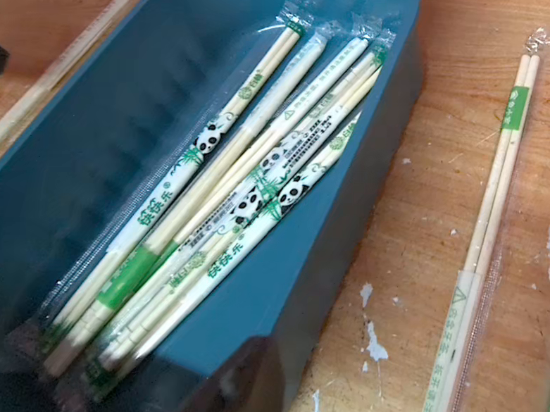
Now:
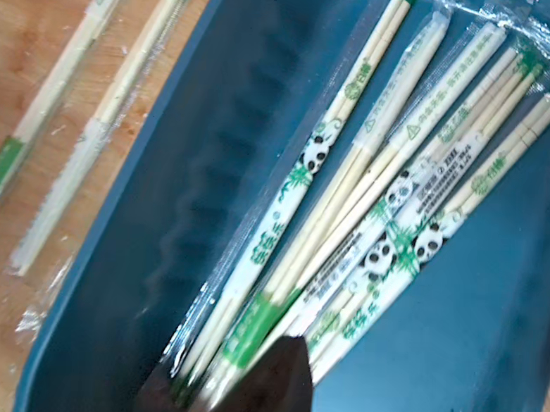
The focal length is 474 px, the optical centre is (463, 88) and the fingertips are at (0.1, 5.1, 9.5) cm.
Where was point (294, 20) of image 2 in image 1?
[205, 47]
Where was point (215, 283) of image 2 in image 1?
[102, 242]
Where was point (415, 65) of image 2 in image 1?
[296, 70]
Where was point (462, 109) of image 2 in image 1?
[330, 95]
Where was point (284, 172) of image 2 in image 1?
[179, 153]
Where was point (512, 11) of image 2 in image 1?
[370, 26]
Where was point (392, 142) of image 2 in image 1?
[272, 124]
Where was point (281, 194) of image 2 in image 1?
[173, 169]
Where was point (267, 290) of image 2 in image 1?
[147, 243]
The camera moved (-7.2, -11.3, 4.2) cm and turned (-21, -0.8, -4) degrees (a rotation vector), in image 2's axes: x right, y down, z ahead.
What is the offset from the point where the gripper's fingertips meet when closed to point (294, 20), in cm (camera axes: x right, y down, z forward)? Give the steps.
Match in image 1: (205, 47)
Lens distortion: small
With the camera's turn undone = (205, 47) rotated by (21, 0.8, 4) degrees = (195, -162)
Disparity in y = -162 - 20 = -182 px
Pixels from centre = -162 - 88 = -250 px
Depth = (focal length · move down - pixels from centre · move ahead) / disparity = (474 · (-11.3) - (-250) · 4.2) / (-182) = (-5356.2 - (-1050)) / (-182) = -4306.2 / (-182) = 23.7 cm
Right of the camera ≈ -8.5 cm
Down from the camera ≈ -3.2 cm
Offset = (right, down, depth) - fingertips = (-8.5, -3.2, 23.7) - (0.1, 5.1, 9.5) = (-8.6, -8.3, 14.2) cm
Between the fingers? no
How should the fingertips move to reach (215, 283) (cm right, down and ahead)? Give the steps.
Match in image 1: (102, 242)
Lens distortion: small
With the camera's turn undone = (102, 242) rotated by (21, 0.8, 4) degrees = (123, 39)
Disparity in y = 39 - 283 = -244 px
Pixels from centre = 39 - 88 = -49 px
Depth = (focal length · move down - pixels from centre · move ahead) / disparity = (474 · (-11.3) - (-49) · 4.2) / (-244) = (-5356.2 - (-205.8)) / (-244) = -5150.4 / (-244) = 21.1 cm
Right of the camera ≈ -11.0 cm
Down from the camera ≈ 8.1 cm
Offset = (right, down, depth) - fingertips = (-11.0, 8.1, 21.1) - (0.1, 5.1, 9.5) = (-11.1, 3.0, 11.6) cm
Between the fingers? no
